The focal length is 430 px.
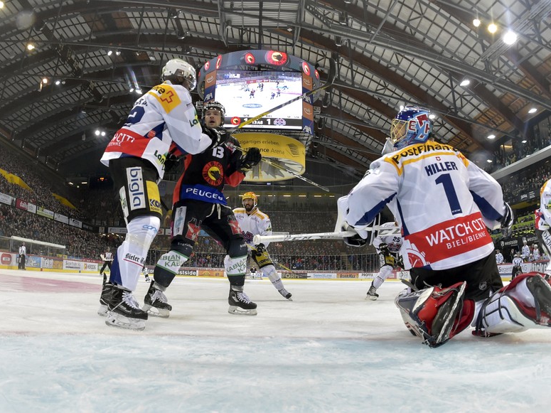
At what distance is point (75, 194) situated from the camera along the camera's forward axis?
38.1 metres

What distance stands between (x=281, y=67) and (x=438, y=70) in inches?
362

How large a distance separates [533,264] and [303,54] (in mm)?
15625

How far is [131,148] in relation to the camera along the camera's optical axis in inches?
109

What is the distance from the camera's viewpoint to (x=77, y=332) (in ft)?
7.06

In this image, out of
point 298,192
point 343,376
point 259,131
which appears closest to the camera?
point 343,376

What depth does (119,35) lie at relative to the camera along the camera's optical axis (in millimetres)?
22515

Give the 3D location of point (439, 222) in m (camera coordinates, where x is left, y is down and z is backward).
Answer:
(-0.88, 0.09, -2.26)

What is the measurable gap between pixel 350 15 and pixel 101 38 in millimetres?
13570

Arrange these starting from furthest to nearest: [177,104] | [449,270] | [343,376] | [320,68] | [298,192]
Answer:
1. [298,192]
2. [320,68]
3. [177,104]
4. [449,270]
5. [343,376]

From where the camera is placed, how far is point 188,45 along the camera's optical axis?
2143cm

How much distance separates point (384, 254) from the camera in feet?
22.3

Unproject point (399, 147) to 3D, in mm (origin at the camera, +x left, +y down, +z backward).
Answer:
(-783, -371, -2662)

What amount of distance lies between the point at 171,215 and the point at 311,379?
2826mm

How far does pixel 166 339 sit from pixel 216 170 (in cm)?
212

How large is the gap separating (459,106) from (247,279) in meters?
13.9

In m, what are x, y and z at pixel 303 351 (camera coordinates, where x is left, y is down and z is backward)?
(-0.12, 0.63, -1.86)

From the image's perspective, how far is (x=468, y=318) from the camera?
218cm

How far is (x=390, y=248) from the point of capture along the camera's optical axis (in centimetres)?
674

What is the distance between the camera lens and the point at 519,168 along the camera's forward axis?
2128 cm

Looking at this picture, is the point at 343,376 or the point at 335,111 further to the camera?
the point at 335,111

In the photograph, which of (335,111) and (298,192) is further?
(298,192)

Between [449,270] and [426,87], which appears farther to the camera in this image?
[426,87]
